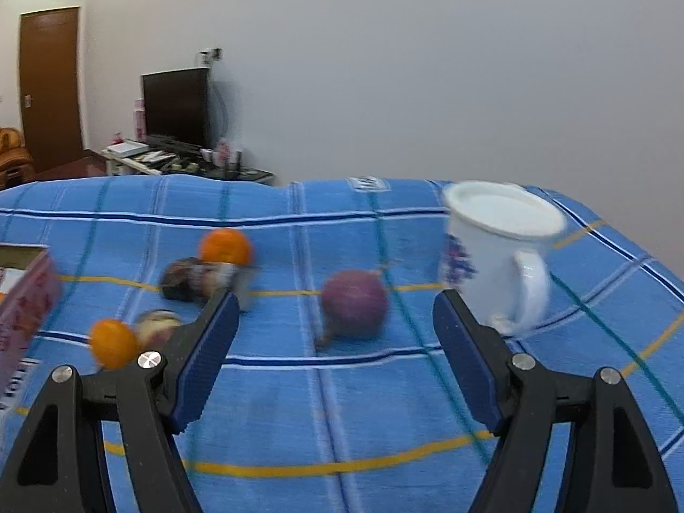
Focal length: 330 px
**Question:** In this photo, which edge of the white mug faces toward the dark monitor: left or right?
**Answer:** left

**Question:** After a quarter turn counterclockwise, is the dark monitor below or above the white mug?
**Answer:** below

